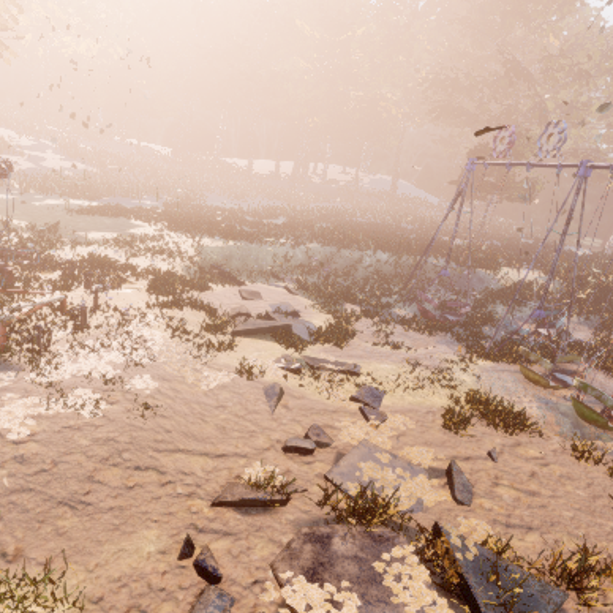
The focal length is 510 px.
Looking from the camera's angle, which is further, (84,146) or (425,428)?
(84,146)

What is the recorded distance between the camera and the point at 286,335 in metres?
16.3

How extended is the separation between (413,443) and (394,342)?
698 centimetres

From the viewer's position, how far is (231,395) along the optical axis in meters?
11.4

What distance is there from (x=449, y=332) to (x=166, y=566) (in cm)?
1598

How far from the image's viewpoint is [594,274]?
29572mm

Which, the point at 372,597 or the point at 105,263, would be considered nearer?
the point at 372,597

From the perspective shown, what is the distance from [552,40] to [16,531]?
83.1m

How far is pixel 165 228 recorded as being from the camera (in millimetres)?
28751

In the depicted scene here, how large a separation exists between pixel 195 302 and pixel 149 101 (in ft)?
197

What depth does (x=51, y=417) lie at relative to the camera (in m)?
8.59

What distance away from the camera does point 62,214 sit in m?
29.3

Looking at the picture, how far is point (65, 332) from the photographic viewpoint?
12.7 metres

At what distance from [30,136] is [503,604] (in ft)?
209

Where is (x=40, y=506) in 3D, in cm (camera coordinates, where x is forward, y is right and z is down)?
(674, -387, 291)

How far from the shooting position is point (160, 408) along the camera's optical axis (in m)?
9.67

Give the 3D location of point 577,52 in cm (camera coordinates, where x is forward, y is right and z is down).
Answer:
(5929, 2809, -2627)

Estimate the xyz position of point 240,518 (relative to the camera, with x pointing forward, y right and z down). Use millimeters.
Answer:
(7345, -1013, 3248)

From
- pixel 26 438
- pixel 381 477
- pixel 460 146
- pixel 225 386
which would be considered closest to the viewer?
pixel 26 438

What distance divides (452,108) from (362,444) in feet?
171

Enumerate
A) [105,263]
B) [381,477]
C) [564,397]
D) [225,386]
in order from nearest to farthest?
[381,477]
[225,386]
[564,397]
[105,263]

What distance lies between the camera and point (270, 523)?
7361 mm

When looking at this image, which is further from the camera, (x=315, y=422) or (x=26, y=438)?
(x=315, y=422)
